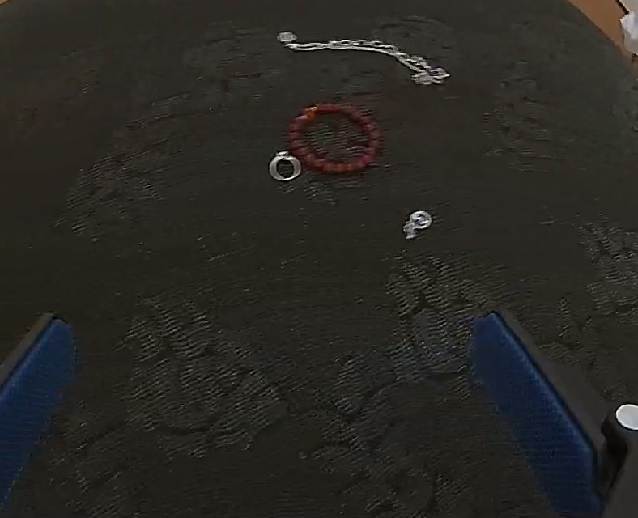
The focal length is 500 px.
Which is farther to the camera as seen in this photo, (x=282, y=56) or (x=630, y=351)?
(x=282, y=56)

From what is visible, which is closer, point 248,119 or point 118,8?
point 248,119

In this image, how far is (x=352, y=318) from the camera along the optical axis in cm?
31.2

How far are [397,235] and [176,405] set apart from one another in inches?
7.13

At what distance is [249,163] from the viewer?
0.34 metres

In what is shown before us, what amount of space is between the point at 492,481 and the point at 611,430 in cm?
24.2

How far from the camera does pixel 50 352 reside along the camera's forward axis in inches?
3.80

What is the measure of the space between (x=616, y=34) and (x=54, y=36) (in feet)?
4.82

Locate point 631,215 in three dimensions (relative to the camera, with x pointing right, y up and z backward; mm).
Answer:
(271, 25, -369)

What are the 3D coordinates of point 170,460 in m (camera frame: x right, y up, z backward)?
(-0.082, -0.120, -0.264)

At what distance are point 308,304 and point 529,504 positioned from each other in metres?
0.20

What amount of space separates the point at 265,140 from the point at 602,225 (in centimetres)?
28.0

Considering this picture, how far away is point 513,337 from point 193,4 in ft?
1.40

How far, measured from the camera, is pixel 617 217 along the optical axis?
367 millimetres

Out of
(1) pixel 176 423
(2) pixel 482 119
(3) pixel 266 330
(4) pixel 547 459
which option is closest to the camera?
(4) pixel 547 459

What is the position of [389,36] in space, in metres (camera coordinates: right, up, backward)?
(0.068, 0.198, -0.415)

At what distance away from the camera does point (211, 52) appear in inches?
15.10

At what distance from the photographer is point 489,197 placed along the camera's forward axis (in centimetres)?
35.8

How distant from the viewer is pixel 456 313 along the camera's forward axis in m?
0.32

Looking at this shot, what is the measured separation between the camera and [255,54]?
0.39m

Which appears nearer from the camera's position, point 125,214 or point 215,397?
point 215,397

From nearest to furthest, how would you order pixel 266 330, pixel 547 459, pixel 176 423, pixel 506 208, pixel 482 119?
pixel 547 459 → pixel 176 423 → pixel 266 330 → pixel 506 208 → pixel 482 119

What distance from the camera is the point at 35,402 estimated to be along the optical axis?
0.09m
